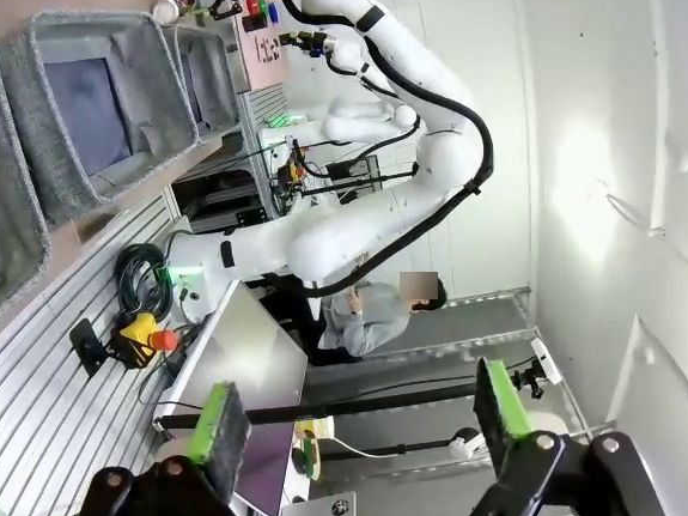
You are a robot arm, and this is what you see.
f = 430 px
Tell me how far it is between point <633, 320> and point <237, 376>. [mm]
Approx. 2407 mm

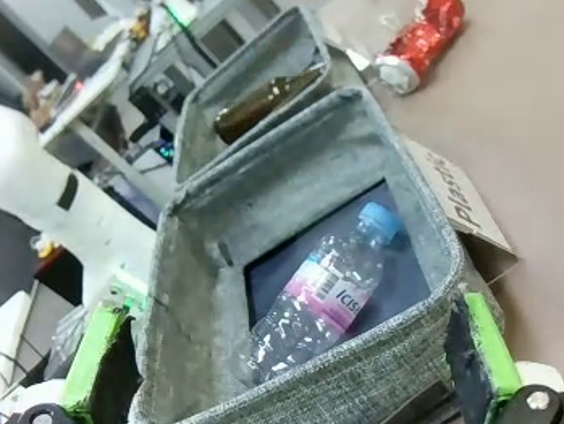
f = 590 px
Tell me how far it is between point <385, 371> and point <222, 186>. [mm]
Approx. 299 mm

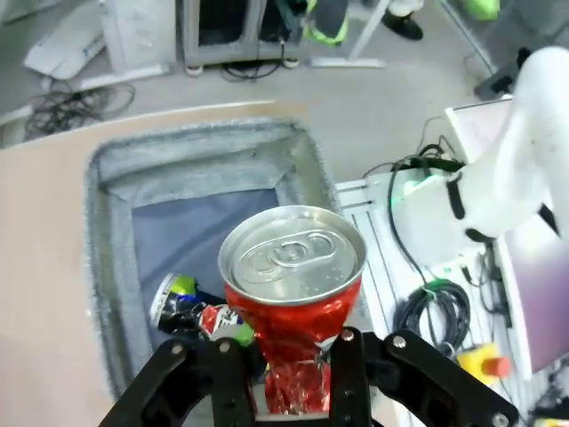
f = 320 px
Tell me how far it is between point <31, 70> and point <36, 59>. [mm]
Approx. 83 mm

